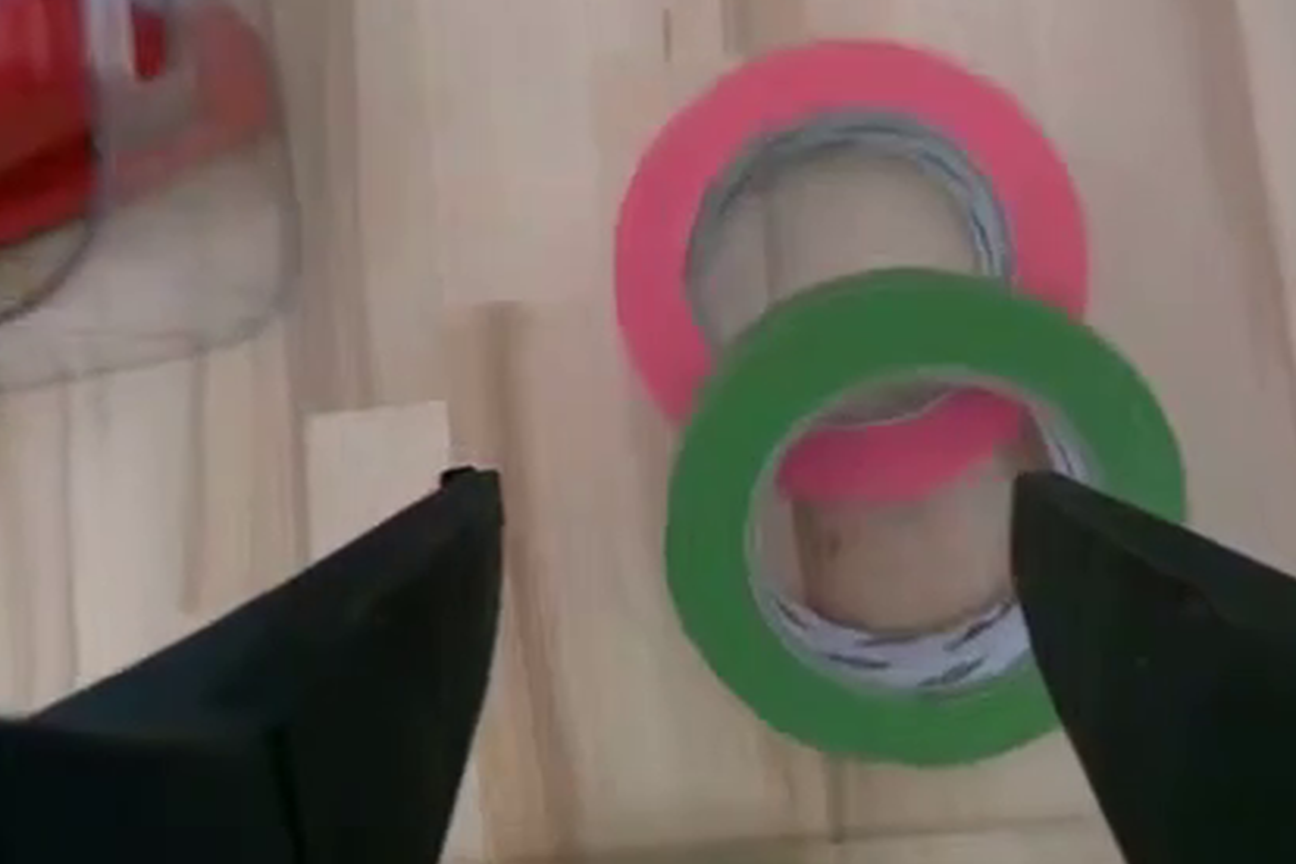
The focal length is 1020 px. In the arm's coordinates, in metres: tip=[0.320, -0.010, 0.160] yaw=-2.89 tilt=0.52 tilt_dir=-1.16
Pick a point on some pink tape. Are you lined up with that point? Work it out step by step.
Pink tape: pixel (859, 461)
Going straight down, the gripper lands at: (775, 521)
Gap right in the picture ≈ 0.020 m
Gap up in the picture ≈ 0.014 m
Picture right, in the arm's axes = (cos(yaw), sin(yaw)) = (cos(-2.89), sin(-2.89)) = (-0.969, -0.249)
Picture up, in the arm's axes = (-sin(yaw), cos(yaw)) = (0.249, -0.969)
Move = gap right · picture right + gap up · picture up = 0.020 · (-0.969, -0.249) + 0.014 · (0.249, -0.969) = (-0.016, -0.019) m
Goal = tip + move = (0.320, -0.010) + (-0.016, -0.019) = (0.304, -0.029) m
Distance to move = √((-0.016)² + (-0.019)²) = 0.025 m
Lined up (within 0.02 m)? 0.025 ≥ 0.02, so no
